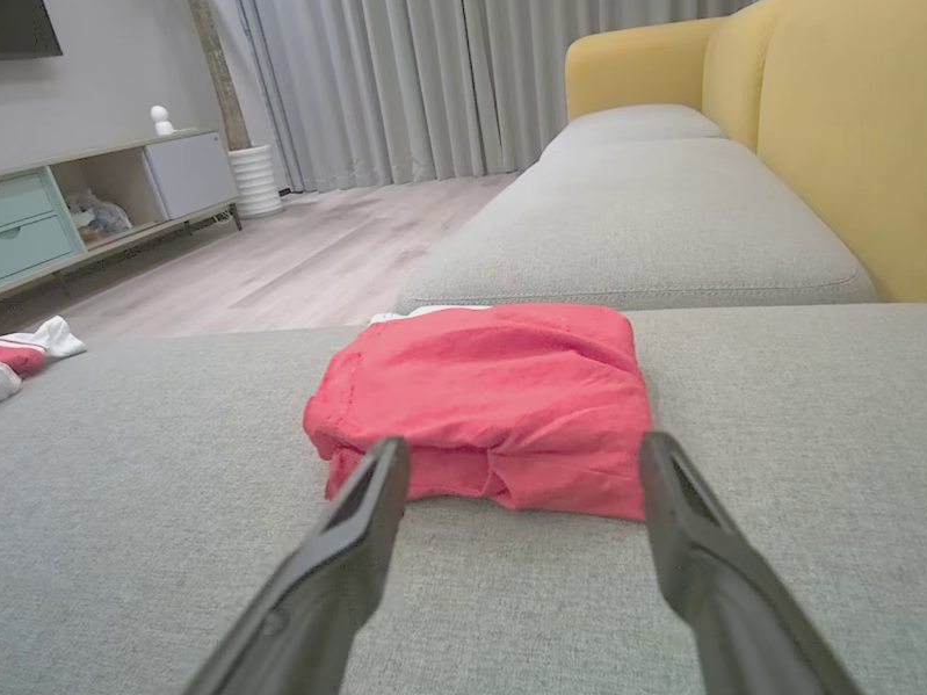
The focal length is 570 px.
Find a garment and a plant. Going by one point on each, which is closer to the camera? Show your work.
Garment: pixel (507, 382), depth ≈ 26.6 cm
Plant: pixel (223, 84), depth ≈ 303.2 cm
Comparison: 26.6 < 303.2
Closer: garment
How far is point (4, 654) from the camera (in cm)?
22.3
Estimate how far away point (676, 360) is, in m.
0.36
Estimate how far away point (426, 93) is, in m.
3.51
